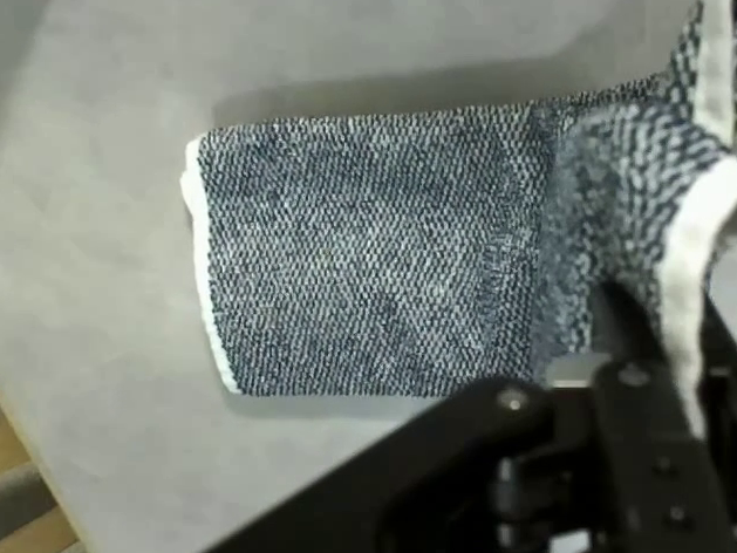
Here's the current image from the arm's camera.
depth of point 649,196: 0.143 metres
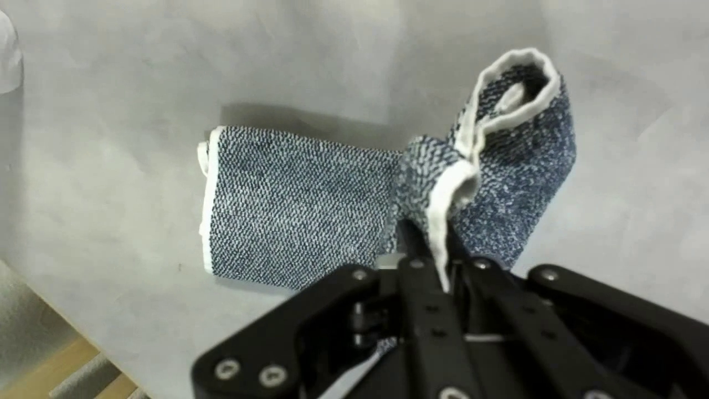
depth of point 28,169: 0.366 metres
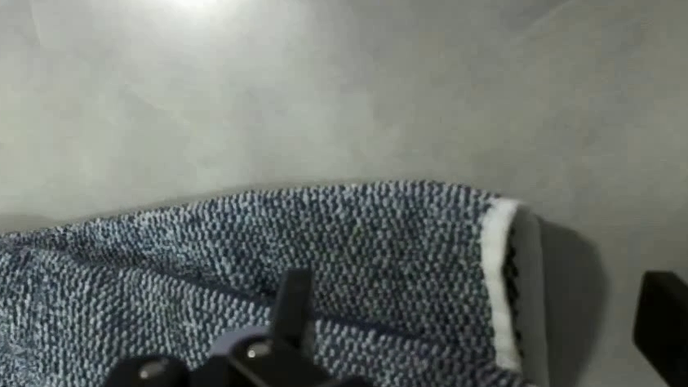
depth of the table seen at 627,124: 0.176 metres
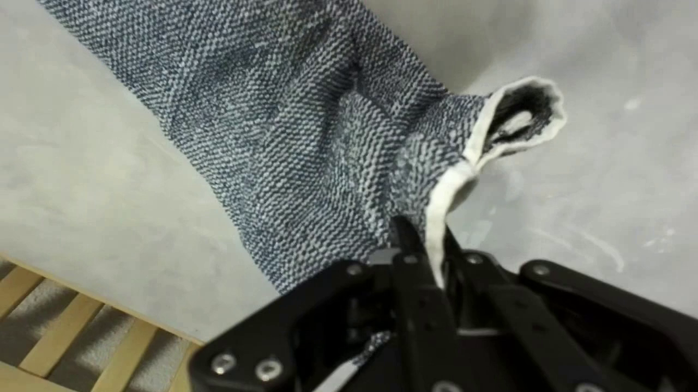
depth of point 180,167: 0.299 metres
